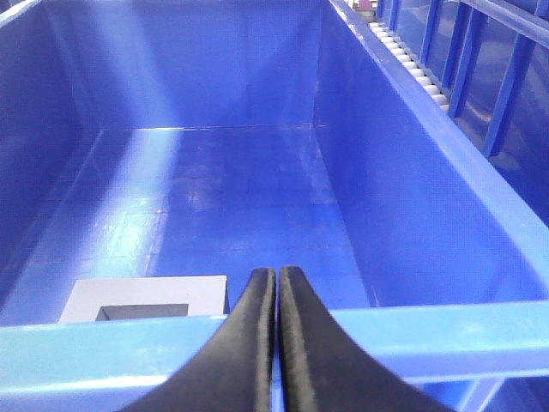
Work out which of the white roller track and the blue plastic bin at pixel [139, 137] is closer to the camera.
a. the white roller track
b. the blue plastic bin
b

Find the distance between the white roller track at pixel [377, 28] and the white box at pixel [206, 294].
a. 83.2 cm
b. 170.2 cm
a

